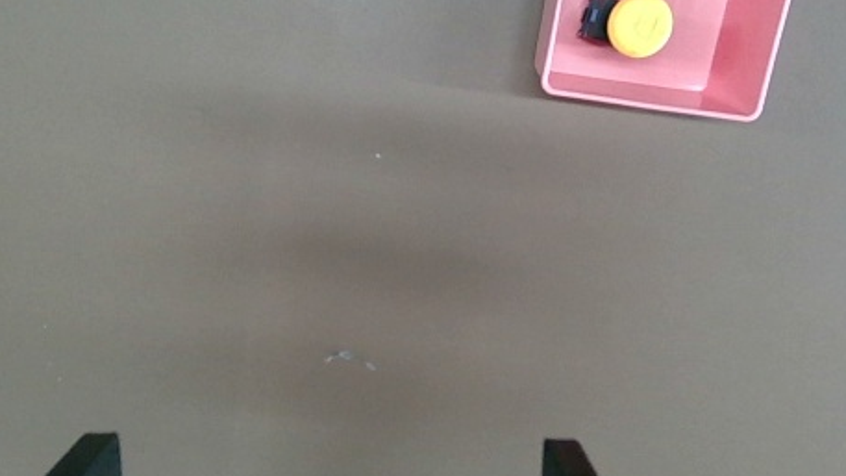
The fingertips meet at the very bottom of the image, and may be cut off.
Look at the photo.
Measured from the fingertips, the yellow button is 14.0 inches away.
